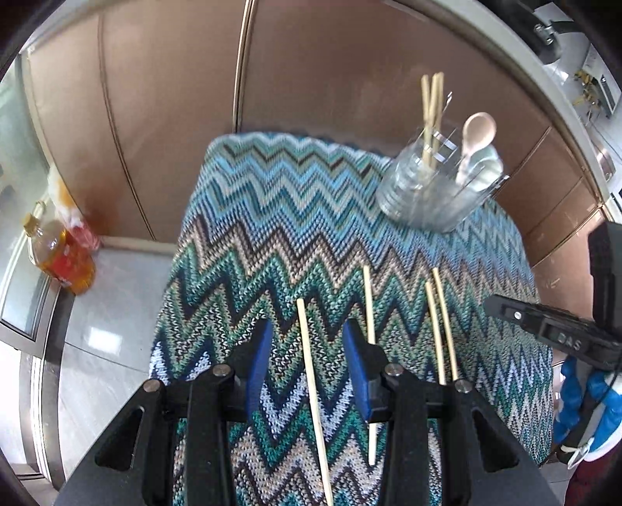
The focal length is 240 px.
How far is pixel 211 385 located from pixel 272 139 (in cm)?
34.6

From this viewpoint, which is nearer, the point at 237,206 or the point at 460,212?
the point at 237,206

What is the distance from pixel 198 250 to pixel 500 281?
425mm

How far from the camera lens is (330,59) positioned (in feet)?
0.776

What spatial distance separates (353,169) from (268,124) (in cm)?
15.7

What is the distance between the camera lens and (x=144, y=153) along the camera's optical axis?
1.151 ft

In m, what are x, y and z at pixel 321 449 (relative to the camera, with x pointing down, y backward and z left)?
(0.152, -0.150, -0.011)

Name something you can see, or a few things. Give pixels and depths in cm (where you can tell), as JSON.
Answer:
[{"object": "pink spoon", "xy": [476, 136], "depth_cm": 21.0}, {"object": "clear holder", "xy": [435, 190]}]

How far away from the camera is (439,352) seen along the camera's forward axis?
210 mm

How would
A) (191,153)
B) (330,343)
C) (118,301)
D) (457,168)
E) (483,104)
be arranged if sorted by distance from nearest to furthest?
1. (330,343)
2. (457,168)
3. (483,104)
4. (191,153)
5. (118,301)

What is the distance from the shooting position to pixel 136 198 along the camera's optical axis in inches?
17.79

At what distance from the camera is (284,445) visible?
0.148 metres

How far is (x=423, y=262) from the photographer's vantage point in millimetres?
268

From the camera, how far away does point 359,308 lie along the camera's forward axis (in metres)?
0.222

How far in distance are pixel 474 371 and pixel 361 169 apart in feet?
1.044

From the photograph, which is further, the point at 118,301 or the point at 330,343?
the point at 118,301

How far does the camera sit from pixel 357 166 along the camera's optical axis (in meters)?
0.337

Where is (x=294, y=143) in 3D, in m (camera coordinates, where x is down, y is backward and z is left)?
(-0.180, -0.333, 0.021)
